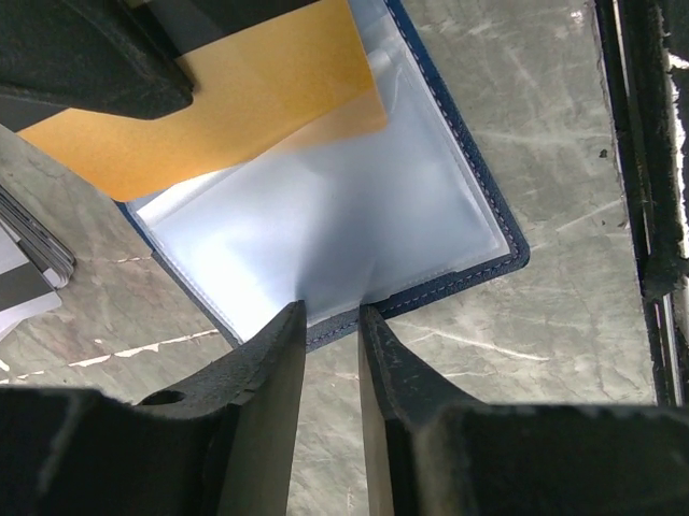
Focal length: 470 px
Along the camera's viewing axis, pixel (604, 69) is 11 cm out.
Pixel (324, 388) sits 18 cm from the camera.
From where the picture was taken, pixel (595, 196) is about 12 cm away.
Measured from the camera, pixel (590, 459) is 3 cm away.
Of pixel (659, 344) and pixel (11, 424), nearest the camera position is pixel (11, 424).
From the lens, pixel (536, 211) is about 13 cm away.
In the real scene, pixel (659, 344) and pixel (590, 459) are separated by 14 cm, point to point.
